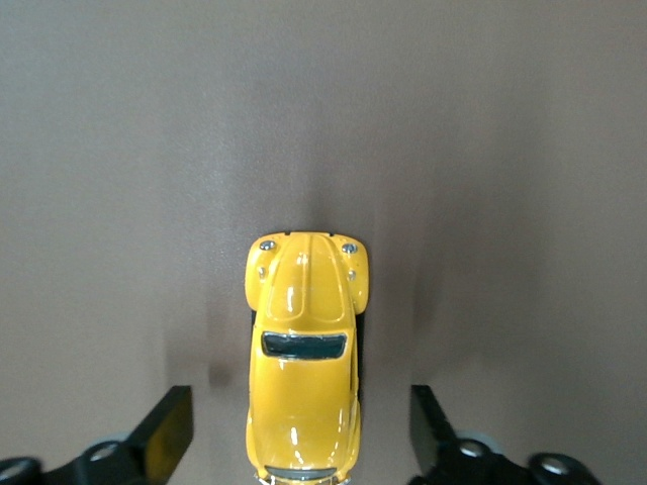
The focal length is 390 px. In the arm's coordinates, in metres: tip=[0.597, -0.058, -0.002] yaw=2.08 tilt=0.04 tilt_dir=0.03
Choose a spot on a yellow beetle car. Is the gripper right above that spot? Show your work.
Yellow beetle car: pixel (306, 278)
Going straight down, the gripper lands at: (302, 394)
Error right in the image ≈ 0.005 m
Error up in the image ≈ 0.054 m
Image right, in the arm's axes = (cos(yaw), sin(yaw)) = (cos(2.08), sin(2.08)) = (-0.487, 0.873)
Image up, in the arm's axes = (-sin(yaw), cos(yaw)) = (-0.873, -0.487)
Move = error right × image right + error up × image up = 0.005 × (-0.487, 0.873) + 0.054 × (-0.873, -0.487) = (-0.050, -0.022) m
Target = tip + move = (0.597, -0.058) + (-0.050, -0.022) = (0.547, -0.080) m
Length of the move = √((-0.050)² + (-0.022)²) = 0.055 m
Lined up (within 0.02 m)? 0.055 ≥ 0.02, so no
